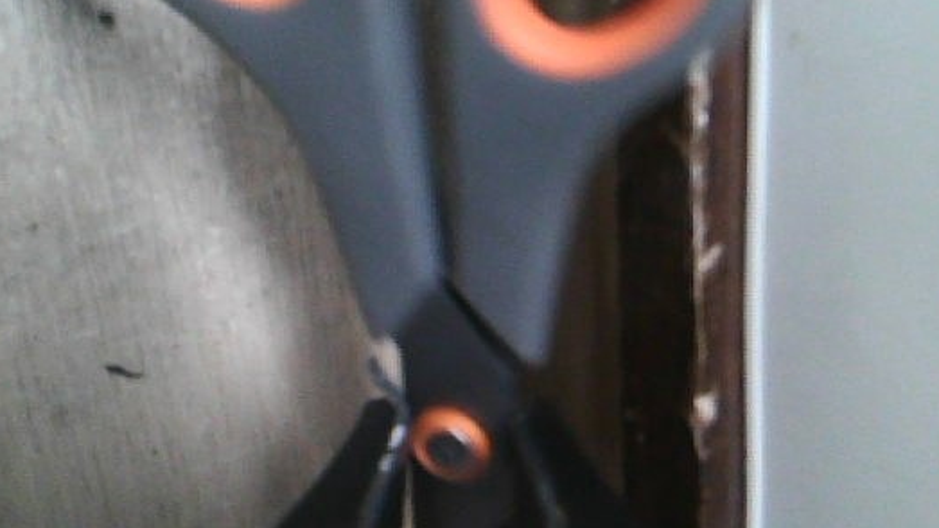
What planar move lines the claw up with the scissors, no forward motion (inches)?
0.1 left and 1.1 up

Estimate depth: the scissors. Give it in inches. Leave out the unit.
4.0

